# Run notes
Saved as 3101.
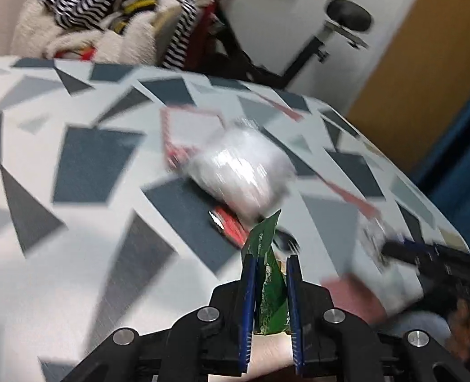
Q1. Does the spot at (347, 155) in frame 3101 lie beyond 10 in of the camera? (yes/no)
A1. Yes.

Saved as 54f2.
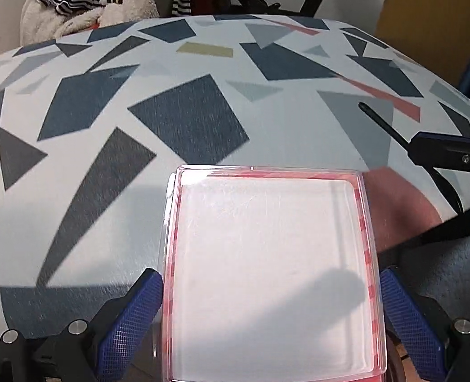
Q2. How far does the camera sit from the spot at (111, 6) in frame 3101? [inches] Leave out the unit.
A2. 25.2

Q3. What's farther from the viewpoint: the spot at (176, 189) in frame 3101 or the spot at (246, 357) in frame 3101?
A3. spot at (176, 189) in frame 3101

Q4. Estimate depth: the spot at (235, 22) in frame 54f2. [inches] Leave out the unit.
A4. 19.3

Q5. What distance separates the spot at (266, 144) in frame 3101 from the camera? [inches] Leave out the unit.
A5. 12.7

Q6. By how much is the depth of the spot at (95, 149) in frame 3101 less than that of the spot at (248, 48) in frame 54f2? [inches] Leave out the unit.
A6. 2.8

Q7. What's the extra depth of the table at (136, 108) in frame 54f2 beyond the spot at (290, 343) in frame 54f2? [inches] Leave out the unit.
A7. 6.3

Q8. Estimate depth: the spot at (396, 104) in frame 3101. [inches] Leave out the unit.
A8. 27.4

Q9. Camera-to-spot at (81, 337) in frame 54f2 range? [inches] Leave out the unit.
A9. 2.6

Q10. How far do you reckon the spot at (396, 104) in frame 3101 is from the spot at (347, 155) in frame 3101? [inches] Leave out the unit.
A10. 13.7

